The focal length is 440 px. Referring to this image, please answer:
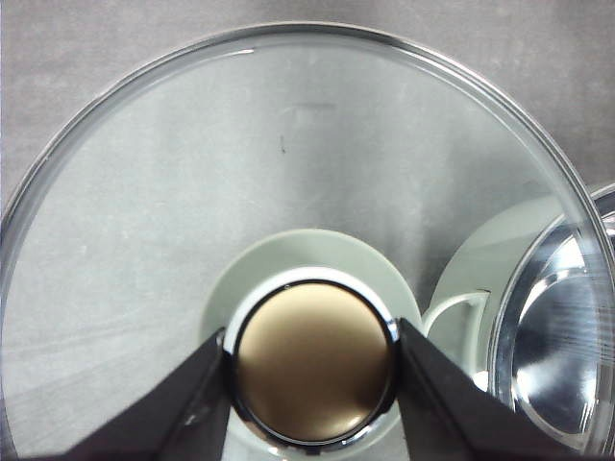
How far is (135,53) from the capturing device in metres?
0.400

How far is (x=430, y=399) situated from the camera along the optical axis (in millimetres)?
91

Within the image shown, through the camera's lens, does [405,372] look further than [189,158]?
No

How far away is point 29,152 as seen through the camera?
386 millimetres

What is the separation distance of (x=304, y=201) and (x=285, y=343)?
0.284 metres

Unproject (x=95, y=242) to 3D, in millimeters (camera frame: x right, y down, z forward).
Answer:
(-193, 11, 378)

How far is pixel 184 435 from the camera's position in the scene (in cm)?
8.4

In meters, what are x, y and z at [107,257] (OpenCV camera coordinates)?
(-0.183, 0.024, 0.376)

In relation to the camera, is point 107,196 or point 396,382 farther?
point 107,196

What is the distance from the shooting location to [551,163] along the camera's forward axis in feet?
0.572

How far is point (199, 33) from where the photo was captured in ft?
1.327

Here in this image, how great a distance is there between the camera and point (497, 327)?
0.239 m

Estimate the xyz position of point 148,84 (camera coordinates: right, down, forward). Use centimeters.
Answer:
(-6.4, -5.4, 16.3)

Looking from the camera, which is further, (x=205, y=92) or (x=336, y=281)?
(x=205, y=92)

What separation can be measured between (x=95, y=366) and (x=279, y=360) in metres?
0.322

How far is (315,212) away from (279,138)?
2.96 inches

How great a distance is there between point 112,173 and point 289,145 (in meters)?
0.157

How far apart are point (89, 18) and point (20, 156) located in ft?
0.462

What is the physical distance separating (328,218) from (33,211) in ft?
0.830

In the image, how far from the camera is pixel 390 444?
0.328 meters

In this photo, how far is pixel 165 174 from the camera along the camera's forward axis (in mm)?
387
